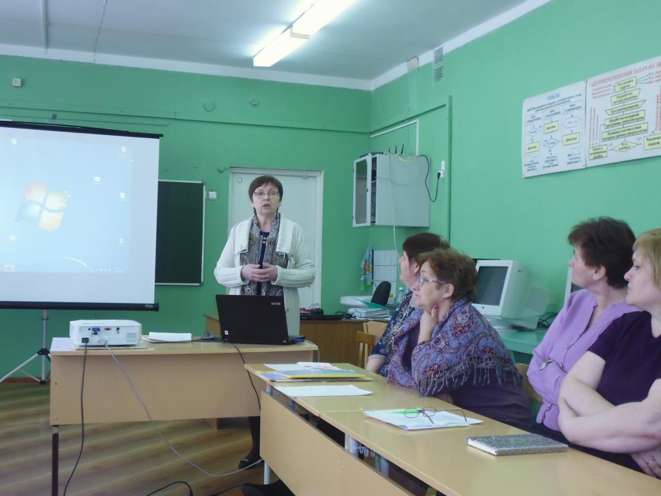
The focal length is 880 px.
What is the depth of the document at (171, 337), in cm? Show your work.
Opposite edges: (146, 336), (192, 338)
Physical size ≈ 22.8 cm
Size in pixels = √((192 − 146)² + (338 − 336)²) = 46 px
Distance from the camera = focal length × physical size / size in pixels = 880 × 22.8 / 46 = 436.2 cm
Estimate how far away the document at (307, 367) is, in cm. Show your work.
Opposite edges: (266, 367), (334, 365)
Physical size ≈ 27.4 cm
Size in pixels = √((334 − 266)² + (367 − 365)²) = 68 px
Distance from the camera = focal length × physical size / size in pixels = 880 × 27.4 / 68 = 354.6 cm
